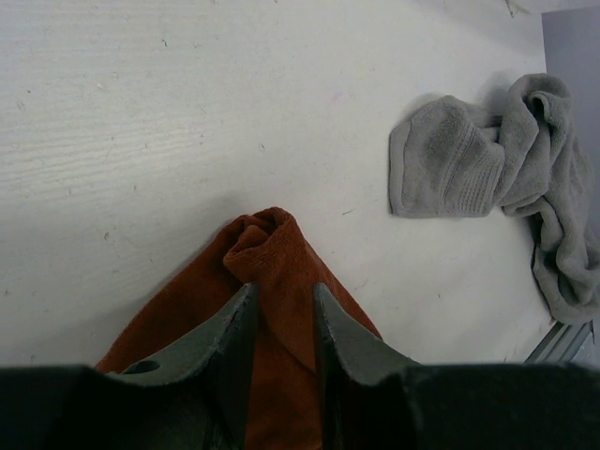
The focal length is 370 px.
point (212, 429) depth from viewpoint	68 millimeters.
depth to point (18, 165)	156 millimeters.
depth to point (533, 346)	481 millimeters.
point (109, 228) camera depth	177 millimeters.
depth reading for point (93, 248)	173 millimeters.
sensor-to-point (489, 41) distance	389 millimeters.
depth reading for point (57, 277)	165 millimeters.
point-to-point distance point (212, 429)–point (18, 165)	152 millimeters.
